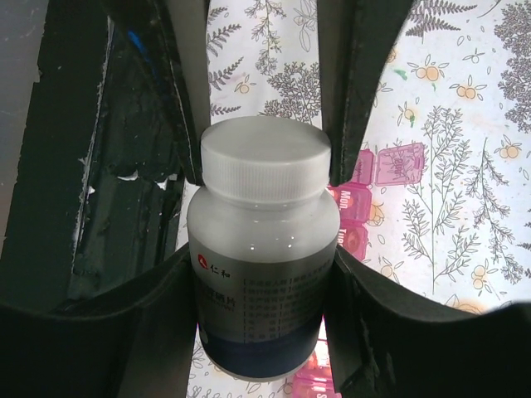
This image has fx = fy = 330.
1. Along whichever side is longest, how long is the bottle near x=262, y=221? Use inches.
The object referred to as the bottle near x=262, y=221 is roughly 3.6 in long.
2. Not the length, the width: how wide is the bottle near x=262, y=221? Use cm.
To grasp the bottle near x=262, y=221, the gripper must open about 4.7 cm.
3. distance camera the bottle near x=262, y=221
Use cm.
The z-distance from the camera to the bottle near x=262, y=221 is 9.1 cm.
